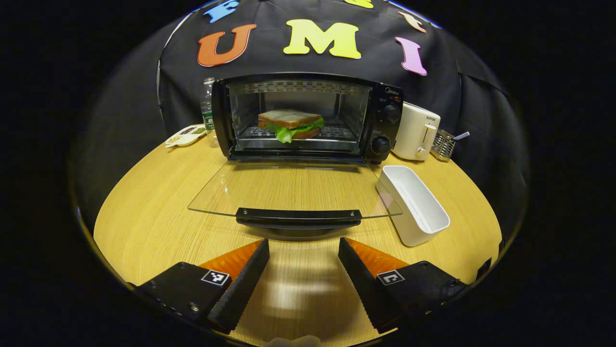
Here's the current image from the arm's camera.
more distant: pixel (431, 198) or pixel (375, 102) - Pixel (375, 102)
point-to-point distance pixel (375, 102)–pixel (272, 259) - 11.2 inches
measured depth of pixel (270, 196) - 8.7 inches
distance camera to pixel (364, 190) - 9.3 inches
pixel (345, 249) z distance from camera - 4.8 inches
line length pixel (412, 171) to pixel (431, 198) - 2.5 inches
